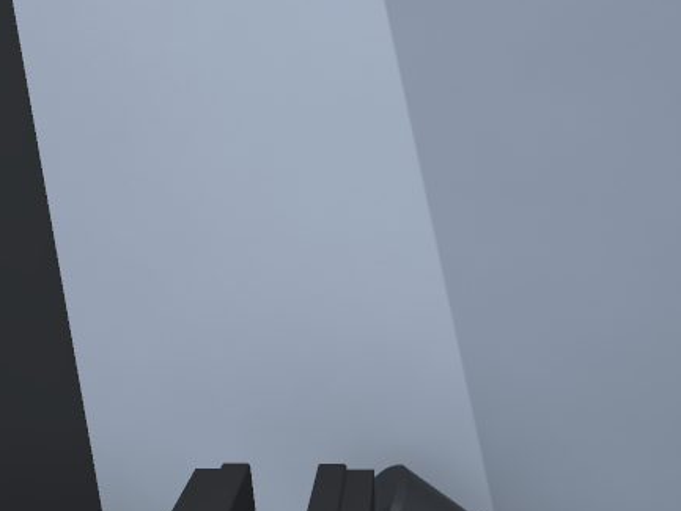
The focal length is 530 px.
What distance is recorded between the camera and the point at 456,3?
10.5cm

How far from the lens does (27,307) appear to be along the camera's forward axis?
143 mm

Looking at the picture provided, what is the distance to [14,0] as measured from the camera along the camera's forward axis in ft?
0.387

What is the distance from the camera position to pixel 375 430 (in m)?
0.139

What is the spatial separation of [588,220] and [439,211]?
3.4cm

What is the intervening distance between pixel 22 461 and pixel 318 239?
0.108 meters

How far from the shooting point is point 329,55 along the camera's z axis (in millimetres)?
112

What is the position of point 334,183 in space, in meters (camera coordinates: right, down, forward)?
(-0.001, -0.016, 0.121)

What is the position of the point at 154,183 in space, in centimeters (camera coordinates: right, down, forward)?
(-4.2, -1.7, 12.6)

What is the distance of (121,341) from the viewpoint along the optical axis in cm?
14.1

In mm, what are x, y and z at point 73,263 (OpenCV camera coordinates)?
(-64, 2, 135)

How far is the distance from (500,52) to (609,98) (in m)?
0.025

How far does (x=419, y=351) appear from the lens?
131 mm

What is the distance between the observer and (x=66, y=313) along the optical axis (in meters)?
0.142

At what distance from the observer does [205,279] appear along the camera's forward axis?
0.132 m
